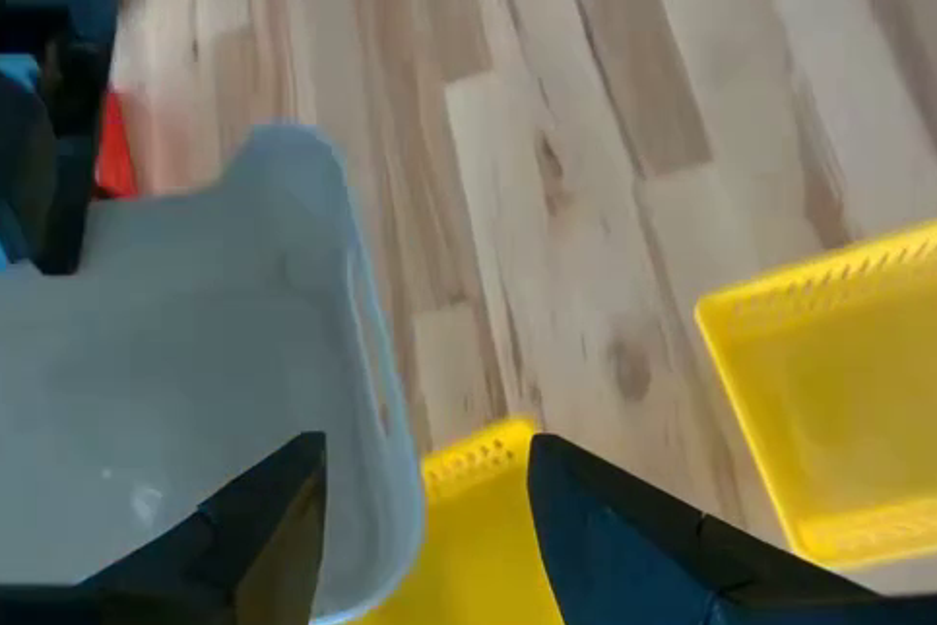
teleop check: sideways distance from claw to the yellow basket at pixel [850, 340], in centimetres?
20cm to the right
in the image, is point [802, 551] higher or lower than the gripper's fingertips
lower
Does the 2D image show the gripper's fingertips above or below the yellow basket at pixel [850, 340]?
below
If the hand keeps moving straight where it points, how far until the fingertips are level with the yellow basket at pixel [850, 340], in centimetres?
approx. 17cm
